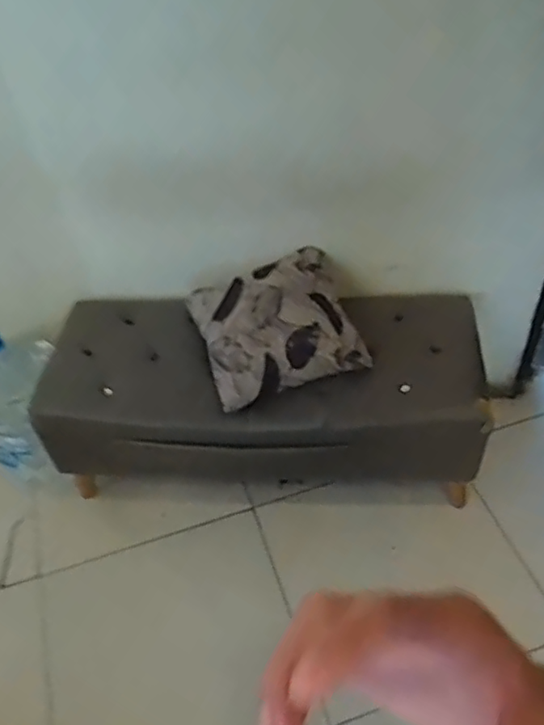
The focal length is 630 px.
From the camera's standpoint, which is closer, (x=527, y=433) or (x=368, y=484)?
(x=368, y=484)

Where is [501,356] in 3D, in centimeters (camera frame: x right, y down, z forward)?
(74.9, -1.6, 206.1)

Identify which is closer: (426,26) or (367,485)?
(426,26)

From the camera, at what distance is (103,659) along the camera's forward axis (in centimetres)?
141.9

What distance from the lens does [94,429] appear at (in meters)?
1.527

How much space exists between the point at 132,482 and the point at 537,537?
1.109 m

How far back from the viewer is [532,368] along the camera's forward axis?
205.7cm

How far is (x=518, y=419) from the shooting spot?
193.7 centimetres

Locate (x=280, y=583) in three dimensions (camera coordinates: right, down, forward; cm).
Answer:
(2.1, 56.6, 157.6)

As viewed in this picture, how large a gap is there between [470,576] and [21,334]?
136.0cm

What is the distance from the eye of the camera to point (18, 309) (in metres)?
1.718

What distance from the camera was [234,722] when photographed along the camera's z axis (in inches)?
53.98

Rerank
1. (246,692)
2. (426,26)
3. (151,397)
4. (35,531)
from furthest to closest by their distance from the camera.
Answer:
1. (35,531)
2. (151,397)
3. (246,692)
4. (426,26)

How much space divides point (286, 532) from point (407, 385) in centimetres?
52.2

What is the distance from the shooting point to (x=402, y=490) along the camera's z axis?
1685mm

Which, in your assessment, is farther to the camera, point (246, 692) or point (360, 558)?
point (360, 558)

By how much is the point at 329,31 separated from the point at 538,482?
127.7 centimetres

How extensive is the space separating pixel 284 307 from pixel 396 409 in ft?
1.160

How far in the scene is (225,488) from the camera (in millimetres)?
1768

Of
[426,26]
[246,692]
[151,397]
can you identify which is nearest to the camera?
[426,26]

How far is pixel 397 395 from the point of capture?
1.474 metres

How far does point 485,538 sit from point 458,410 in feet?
1.258

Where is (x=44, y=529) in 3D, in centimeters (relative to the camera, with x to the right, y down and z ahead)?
(-64.1, 47.5, 175.2)
